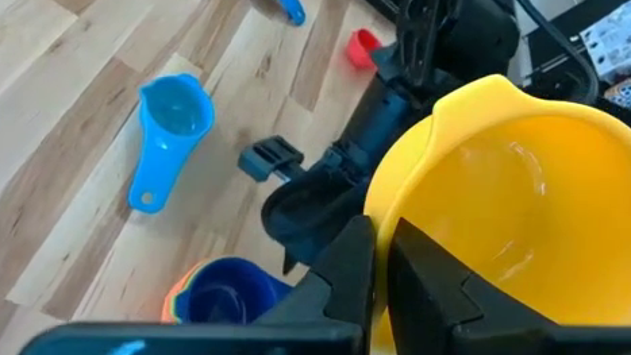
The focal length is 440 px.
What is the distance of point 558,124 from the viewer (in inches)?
4.27

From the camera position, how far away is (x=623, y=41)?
8.891ft

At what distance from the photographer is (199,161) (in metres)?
0.444

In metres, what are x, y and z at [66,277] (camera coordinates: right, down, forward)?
(-0.186, 0.075, 0.342)

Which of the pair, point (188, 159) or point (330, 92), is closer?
point (188, 159)

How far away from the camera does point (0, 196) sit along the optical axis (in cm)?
33.7

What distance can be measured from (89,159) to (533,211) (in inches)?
14.30

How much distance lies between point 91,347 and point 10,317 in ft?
1.134

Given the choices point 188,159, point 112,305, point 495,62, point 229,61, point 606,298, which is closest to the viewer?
point 606,298

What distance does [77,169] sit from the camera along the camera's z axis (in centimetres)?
37.5

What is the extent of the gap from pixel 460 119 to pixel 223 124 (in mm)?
411

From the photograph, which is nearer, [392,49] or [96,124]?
[392,49]

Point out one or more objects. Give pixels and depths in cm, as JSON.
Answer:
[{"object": "large yellow cup", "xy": [528, 212], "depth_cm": 13.1}]

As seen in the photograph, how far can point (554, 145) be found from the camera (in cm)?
11.6

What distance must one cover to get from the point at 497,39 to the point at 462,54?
2.8 cm

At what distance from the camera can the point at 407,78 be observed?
27.6 cm

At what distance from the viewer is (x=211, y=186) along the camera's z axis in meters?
0.441

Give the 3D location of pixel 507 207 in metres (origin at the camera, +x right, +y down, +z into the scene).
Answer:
(0.059, 0.009, 0.130)
